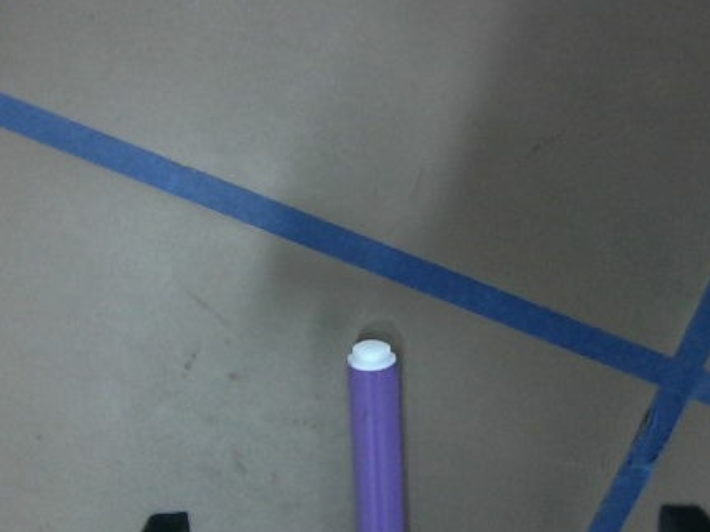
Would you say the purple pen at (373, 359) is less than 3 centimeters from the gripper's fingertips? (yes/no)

no

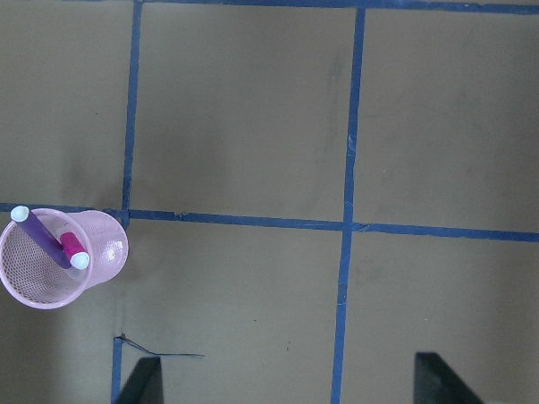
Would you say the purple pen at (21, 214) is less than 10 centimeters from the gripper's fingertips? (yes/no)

no

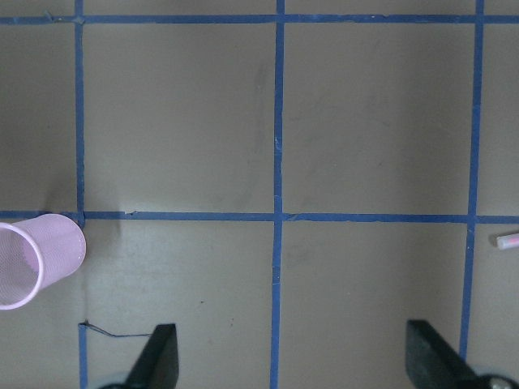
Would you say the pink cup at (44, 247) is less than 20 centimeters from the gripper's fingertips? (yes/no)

no

